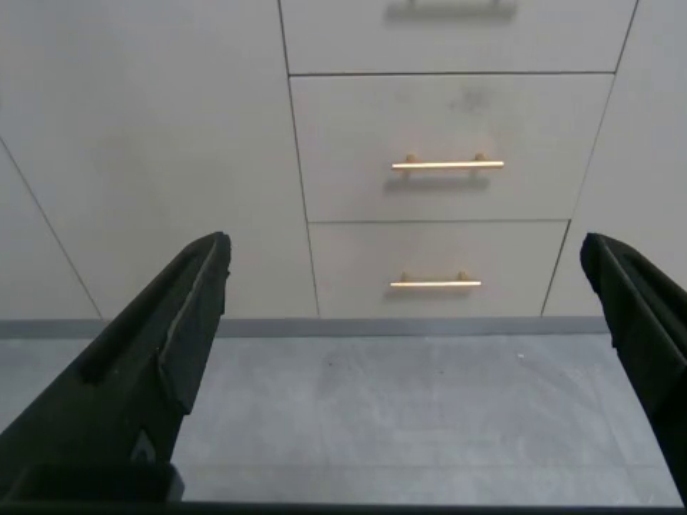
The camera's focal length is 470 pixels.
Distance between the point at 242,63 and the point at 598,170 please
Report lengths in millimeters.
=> 515 mm
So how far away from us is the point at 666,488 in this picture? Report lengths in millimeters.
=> 665 mm
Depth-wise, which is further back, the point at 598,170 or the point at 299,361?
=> The point at 299,361
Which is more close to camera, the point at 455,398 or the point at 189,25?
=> The point at 189,25
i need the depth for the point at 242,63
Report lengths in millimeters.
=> 583 mm
